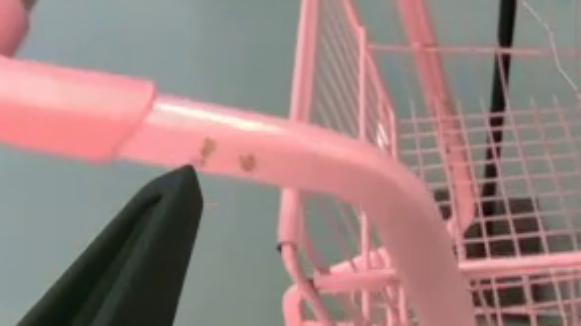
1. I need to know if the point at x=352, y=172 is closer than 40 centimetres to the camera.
yep
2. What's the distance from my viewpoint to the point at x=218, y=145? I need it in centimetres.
25.5 centimetres
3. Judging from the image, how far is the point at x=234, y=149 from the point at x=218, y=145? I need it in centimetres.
0.6 centimetres
